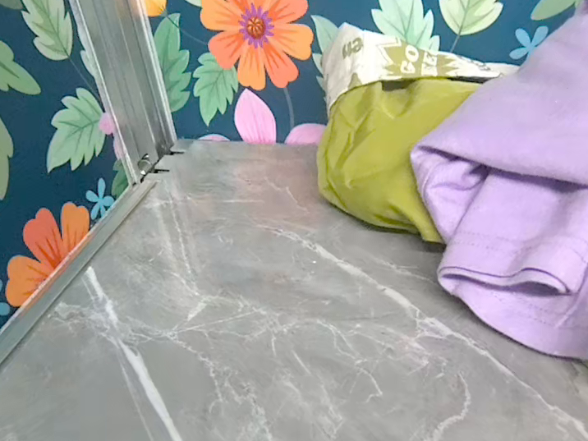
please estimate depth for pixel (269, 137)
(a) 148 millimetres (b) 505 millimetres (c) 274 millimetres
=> b
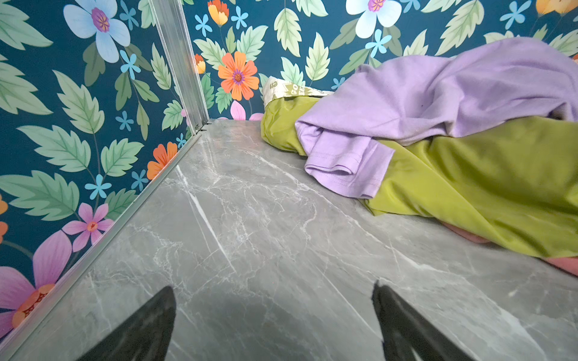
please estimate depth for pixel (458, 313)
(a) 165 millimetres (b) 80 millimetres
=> a
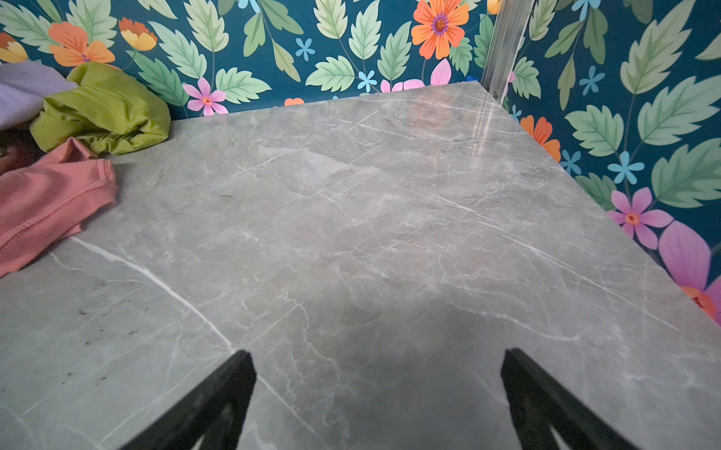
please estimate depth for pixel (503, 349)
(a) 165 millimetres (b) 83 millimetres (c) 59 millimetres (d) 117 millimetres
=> a
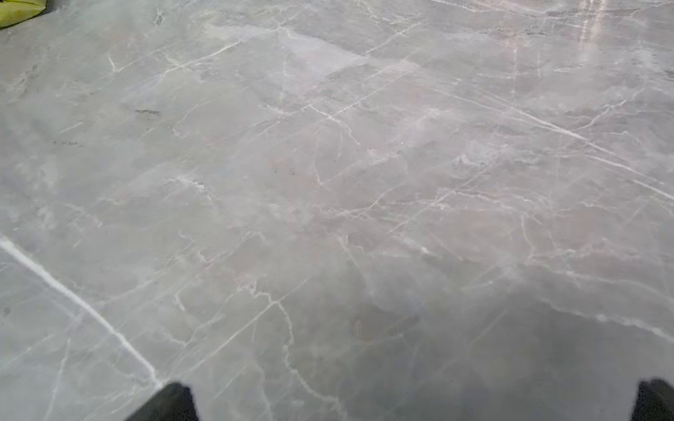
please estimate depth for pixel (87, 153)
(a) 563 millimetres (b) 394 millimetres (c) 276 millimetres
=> c
